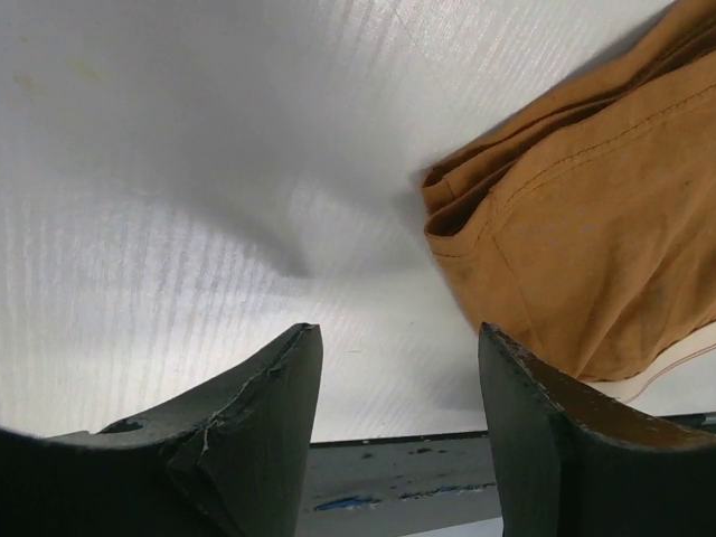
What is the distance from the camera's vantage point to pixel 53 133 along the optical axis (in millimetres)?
112

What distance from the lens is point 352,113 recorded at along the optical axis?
4.99 inches

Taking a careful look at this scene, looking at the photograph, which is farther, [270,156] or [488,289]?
[488,289]

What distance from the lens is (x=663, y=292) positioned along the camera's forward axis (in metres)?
0.218

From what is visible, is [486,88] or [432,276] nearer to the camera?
[486,88]

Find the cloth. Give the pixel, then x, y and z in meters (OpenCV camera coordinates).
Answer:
[639, 190], at (0.103, -0.028, 0.167)

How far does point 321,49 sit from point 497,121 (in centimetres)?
5.7

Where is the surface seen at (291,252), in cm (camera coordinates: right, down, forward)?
(-2.0, -0.5, 15.2)

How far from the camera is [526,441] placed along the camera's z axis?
88mm

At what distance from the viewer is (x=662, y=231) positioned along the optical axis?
18.3cm

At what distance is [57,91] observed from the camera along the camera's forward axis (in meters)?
0.106

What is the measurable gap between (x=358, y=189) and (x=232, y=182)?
0.116 ft

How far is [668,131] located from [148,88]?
0.513 ft

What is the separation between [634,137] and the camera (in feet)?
0.499

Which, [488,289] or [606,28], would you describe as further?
[488,289]

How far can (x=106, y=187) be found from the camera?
123mm

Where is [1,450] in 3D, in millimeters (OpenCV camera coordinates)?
(-27, 14, 39)

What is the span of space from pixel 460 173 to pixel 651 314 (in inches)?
5.73
